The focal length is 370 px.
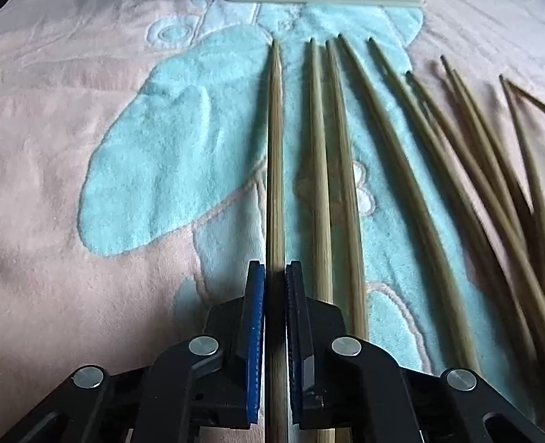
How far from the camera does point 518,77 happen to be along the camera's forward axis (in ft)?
0.761

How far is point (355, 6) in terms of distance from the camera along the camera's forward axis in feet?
0.920

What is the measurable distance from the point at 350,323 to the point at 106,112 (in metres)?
0.171

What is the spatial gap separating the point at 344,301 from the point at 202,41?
0.202 meters

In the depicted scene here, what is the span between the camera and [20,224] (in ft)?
0.493

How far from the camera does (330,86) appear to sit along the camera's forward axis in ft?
0.688

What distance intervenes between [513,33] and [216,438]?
402mm

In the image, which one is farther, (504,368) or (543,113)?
(543,113)

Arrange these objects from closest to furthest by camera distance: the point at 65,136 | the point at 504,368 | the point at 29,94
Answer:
the point at 504,368, the point at 65,136, the point at 29,94

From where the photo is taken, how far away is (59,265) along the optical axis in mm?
141

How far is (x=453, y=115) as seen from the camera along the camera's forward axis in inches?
7.92

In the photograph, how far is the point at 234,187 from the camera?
169mm

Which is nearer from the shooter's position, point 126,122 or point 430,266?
point 430,266

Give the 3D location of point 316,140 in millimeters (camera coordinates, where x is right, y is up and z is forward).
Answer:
(22, 40, 181)

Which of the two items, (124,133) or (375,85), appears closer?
(124,133)

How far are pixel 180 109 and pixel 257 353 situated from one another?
0.155 meters

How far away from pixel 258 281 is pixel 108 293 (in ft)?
0.217

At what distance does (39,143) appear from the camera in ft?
0.591

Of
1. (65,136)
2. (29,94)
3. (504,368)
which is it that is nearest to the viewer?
(504,368)

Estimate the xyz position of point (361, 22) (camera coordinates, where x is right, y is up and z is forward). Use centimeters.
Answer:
(7.1, 15.7, 26.2)

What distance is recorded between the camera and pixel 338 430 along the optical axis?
0.367 ft

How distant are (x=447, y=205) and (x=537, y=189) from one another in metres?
0.056

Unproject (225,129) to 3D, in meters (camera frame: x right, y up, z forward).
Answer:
(-0.025, 0.047, 0.189)
